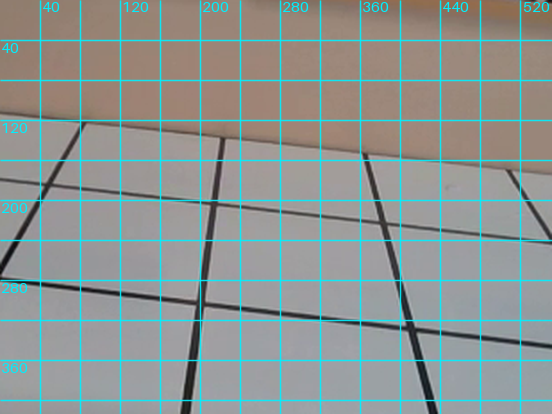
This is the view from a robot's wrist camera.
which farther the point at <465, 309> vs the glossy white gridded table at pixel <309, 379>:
the point at <465, 309>
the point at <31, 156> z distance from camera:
0.443 metres
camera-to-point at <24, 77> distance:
0.487 metres
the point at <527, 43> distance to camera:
0.484 metres
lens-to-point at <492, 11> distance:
0.474 metres
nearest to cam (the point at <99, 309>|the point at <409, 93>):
the point at <99, 309>
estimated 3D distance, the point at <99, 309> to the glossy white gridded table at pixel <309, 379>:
0.101 metres
